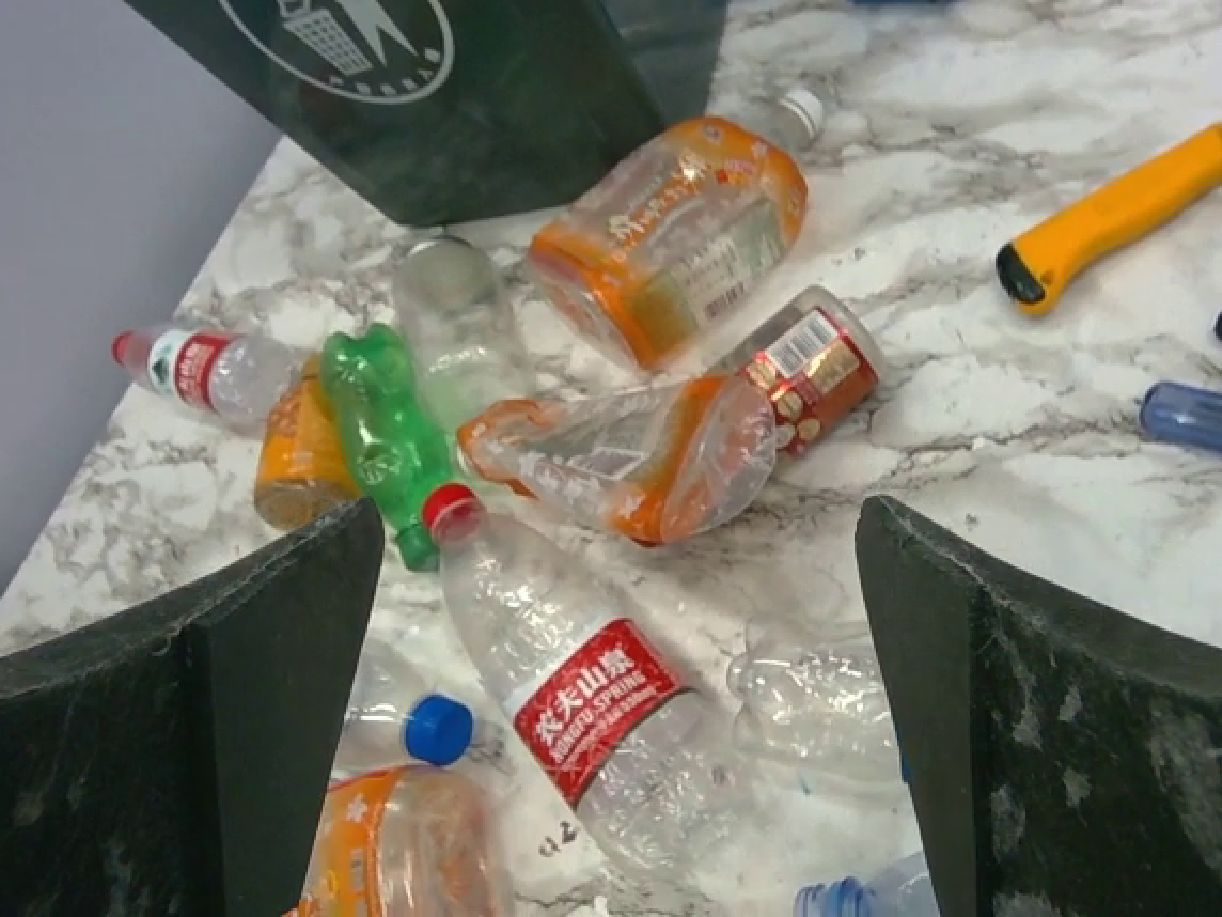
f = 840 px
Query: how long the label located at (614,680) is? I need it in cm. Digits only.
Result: 6.7
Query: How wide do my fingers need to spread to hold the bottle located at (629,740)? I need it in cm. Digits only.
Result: 6.8
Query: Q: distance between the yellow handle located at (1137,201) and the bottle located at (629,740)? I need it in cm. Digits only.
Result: 32.9
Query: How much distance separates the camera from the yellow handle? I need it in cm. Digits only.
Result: 38.1
